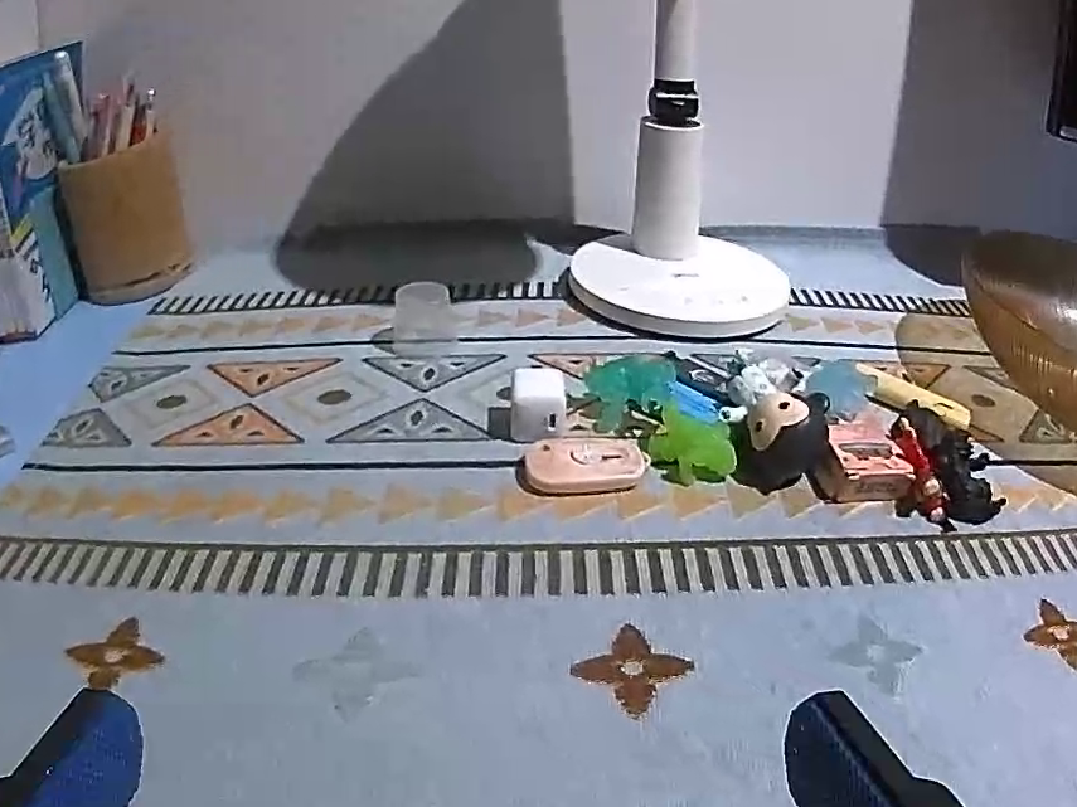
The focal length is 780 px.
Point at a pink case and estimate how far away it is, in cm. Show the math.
Location: (581, 465)
Edge pixels: (522, 467), (647, 462)
Size in the image = √((647 - 522)² + (467 - 462)²) = 125 px
Actual size ≈ 6.0 cm
Depth = focal length × actual size / size in the image = 780 × 6.0 / 125 = 37.4 cm
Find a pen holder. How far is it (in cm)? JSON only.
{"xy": [126, 220], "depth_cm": 53.5}
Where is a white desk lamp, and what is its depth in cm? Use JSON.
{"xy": [665, 277], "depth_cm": 51.2}
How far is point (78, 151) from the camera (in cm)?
51.8
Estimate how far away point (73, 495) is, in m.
0.369
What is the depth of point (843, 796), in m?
0.089
